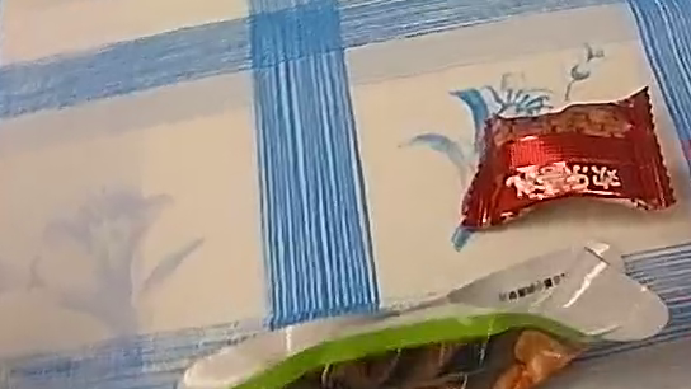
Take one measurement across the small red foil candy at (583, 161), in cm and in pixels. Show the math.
Real size ≈ 5.1 cm
Edge pixels: (471, 182), (660, 148)
Apparent size = √((660 − 471)² + (182 − 148)²) = 192 px
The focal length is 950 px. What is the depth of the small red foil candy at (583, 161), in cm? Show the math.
Depth = focal length × real size / apparent size = 950 × 5.1 / 192 = 25.2 cm
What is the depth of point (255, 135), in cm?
27.6
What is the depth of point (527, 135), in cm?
24.2
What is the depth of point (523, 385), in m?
0.21
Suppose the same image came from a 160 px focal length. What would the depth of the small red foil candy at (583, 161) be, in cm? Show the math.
Depth = focal length × real size / apparent size = 160 × 5.1 / 192 = 4.2 cm
